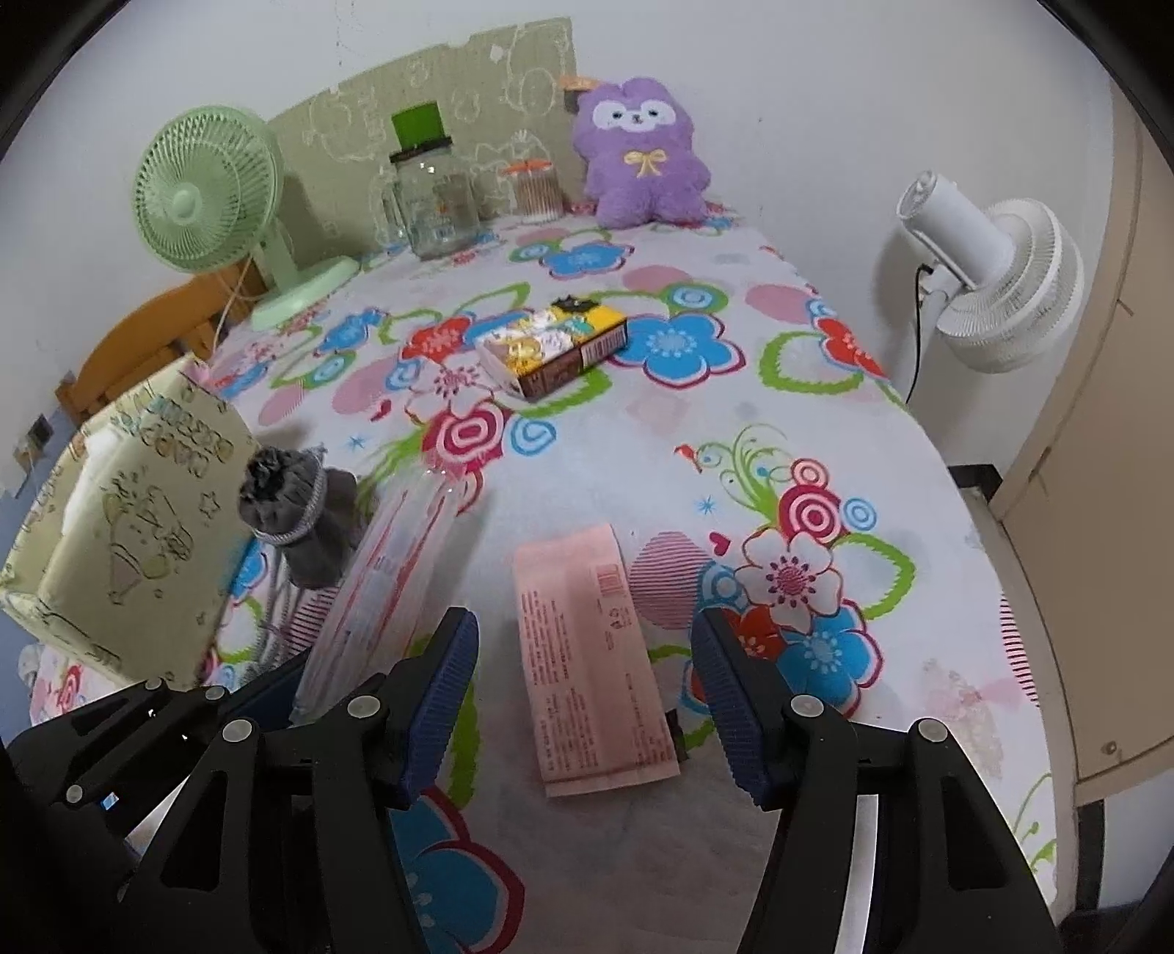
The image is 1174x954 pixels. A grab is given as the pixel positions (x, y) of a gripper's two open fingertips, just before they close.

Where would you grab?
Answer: [[244, 573], [357, 456]]

